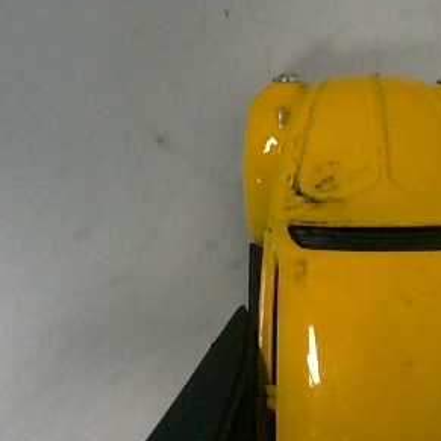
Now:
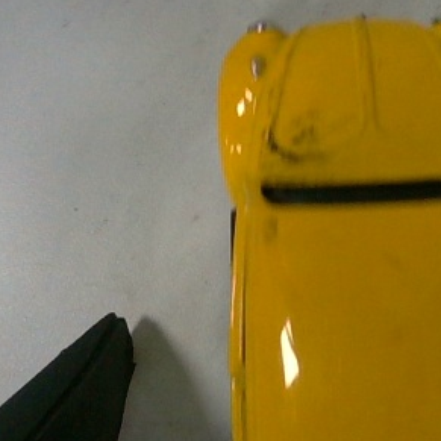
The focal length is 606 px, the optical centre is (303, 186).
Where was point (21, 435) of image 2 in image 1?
on the gripper
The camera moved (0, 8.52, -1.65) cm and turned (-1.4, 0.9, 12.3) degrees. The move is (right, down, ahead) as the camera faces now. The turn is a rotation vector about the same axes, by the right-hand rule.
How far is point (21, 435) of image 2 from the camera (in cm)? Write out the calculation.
In image 1: it moves with the camera, so can't triangulate
Estimated depth ≈ 7.1 cm
